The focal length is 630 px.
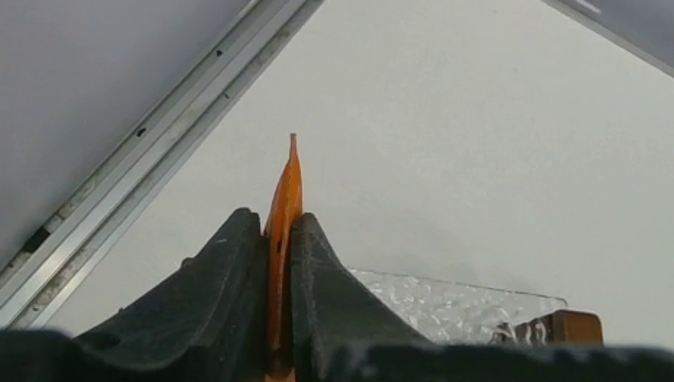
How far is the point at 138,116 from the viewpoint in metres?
0.407

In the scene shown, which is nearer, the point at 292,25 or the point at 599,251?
the point at 599,251

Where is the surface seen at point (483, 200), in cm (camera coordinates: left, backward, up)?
(-9.0, -39.5, -0.5)

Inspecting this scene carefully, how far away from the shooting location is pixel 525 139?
1.371 ft

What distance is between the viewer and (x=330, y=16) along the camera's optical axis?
0.430 metres

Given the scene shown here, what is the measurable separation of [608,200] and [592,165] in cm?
2.5

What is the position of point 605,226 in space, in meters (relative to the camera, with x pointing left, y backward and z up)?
(-0.167, -0.402, -0.021)

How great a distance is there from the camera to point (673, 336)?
1.251ft

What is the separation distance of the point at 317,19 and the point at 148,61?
12.2cm

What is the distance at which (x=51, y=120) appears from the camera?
31.8 centimetres

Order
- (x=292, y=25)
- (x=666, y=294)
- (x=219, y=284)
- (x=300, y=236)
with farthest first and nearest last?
(x=292, y=25)
(x=666, y=294)
(x=300, y=236)
(x=219, y=284)

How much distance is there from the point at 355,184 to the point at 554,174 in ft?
0.431

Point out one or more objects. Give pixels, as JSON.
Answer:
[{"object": "thin orange toothbrush", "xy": [287, 181]}]

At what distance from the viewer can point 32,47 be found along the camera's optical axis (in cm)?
26.7

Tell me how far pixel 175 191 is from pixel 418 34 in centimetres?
20.1

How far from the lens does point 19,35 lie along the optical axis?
9.99 inches

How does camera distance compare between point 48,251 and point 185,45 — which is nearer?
point 48,251

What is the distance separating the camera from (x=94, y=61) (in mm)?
319
